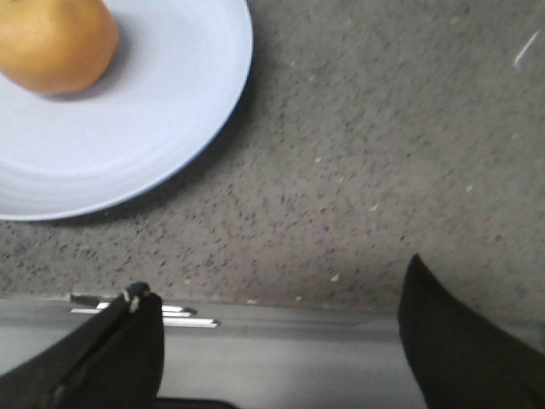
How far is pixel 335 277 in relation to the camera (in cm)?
22.6

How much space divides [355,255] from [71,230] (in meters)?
0.160

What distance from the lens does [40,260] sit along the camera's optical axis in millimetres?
232

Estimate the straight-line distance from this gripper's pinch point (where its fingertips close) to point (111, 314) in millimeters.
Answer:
45

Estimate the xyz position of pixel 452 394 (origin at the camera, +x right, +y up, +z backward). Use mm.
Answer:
(37, -41, -87)

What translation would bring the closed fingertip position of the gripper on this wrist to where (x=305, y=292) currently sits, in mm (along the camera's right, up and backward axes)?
(16, -20, -107)

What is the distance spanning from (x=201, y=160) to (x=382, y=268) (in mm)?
122

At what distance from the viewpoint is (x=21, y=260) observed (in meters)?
0.233

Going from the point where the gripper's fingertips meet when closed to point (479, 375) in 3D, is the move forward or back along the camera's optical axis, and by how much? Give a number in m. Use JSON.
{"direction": "back", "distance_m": 0.042}

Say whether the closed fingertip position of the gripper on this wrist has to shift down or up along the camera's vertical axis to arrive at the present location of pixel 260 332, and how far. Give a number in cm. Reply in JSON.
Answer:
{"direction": "down", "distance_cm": 4.0}

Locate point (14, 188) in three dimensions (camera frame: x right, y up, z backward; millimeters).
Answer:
(-147, 3, -243)

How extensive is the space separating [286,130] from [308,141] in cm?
1.6

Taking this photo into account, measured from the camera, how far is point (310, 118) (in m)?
0.262

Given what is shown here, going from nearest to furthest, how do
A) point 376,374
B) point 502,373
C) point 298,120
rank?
point 502,373 → point 376,374 → point 298,120

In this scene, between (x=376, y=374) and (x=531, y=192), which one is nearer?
(x=376, y=374)

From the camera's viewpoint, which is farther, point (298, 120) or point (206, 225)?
point (298, 120)

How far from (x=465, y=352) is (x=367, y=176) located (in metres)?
0.173

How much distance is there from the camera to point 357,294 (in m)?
0.223

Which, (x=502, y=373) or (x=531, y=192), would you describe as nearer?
(x=502, y=373)

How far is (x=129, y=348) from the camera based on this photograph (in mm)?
94

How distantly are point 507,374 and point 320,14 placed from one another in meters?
0.272

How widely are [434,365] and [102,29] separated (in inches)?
9.31

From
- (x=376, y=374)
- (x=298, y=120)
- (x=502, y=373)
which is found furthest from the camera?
(x=298, y=120)

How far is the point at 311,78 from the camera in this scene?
0.896 ft

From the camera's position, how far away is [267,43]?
0.935 feet

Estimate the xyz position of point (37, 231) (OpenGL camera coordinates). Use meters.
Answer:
(-0.131, -0.021, -0.238)

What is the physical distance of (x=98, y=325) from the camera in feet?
0.293
